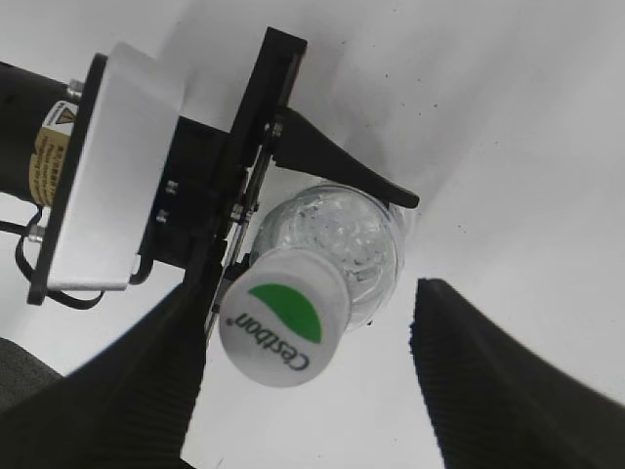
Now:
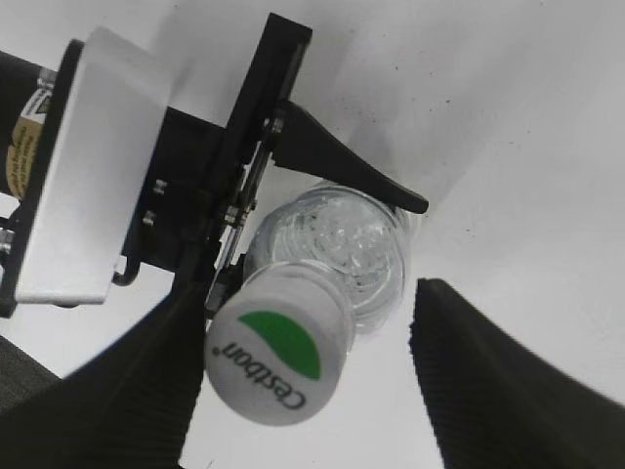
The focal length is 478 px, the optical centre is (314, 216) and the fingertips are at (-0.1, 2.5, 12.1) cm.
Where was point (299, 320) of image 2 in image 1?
[302, 291]
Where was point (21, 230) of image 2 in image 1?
[53, 223]
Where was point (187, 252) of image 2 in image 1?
[196, 248]
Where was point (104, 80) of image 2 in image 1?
[126, 90]
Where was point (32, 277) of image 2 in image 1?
[63, 265]
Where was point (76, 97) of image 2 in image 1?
[102, 105]
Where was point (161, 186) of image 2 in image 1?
[173, 186]
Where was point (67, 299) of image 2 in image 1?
[94, 285]
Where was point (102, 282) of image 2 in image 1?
[125, 269]
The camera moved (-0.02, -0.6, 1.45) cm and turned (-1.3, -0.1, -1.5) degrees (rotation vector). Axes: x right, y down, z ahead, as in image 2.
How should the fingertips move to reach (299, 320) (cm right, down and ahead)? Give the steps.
Match in image 1: (302, 291)
Lens distortion: small
Corrected for the turn = (302, 291) rotated by (1.3, 0.1, 1.5) degrees = (301, 280)
Shift in y = 280 - 320 = -40 px
Pixels from centre = 280 - 216 = 64 px
Depth = (focal length · move down - pixels from centre · move ahead) / shift = (478 · (-0.6) - 64 · 1.45) / (-40) = (-286.8 - 92.8) / (-40) = -379.6 / (-40) = 9.5 cm
Right of the camera = (x - centre x) · depth / focal length = (299 - 314) · 9.5 / 478 = -0.3 cm
Down from the camera = (y - centre y) · depth / focal length = (320 - 216) · 9.5 / 478 = 2.1 cm
Offset = (right, down, depth) - fingertips = (-0.3, 2.1, 9.5) - (-0.1, 2.5, 12.1) = (-0.2, -0.4, -2.6) cm
Between the fingers? maybe
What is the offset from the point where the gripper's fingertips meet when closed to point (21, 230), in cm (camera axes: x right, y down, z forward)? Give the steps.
Match in image 1: (53, 223)
Lens distortion: small
Corrected for the turn = (53, 223) rotated by (1.3, 0.1, 1.5) degrees = (54, 205)
Shift in x = 54 - 21 = 33 px
Pixels from centre = 54 - 314 = -260 px
Depth = (focal length · move right - pixels from centre · move ahead) / shift = (478 · (-0.02) - (-260) · 1.45) / 33 = (-9.56 - (-377)) / 33 = 367.44 / 33 = 11.1 cm
Right of the camera = (x - centre x) · depth / focal length = (21 - 314) · 11.1 / 478 = -6.8 cm
Down from the camera = (y - centre y) · depth / focal length = (230 - 216) · 11.1 / 478 = 0.3 cm
Offset = (right, down, depth) - fingertips = (-6.8, 0.3, 11.1) - (-0.1, 2.5, 12.1) = (-6.7, -2.2, -1.0) cm
Between the fingers? no
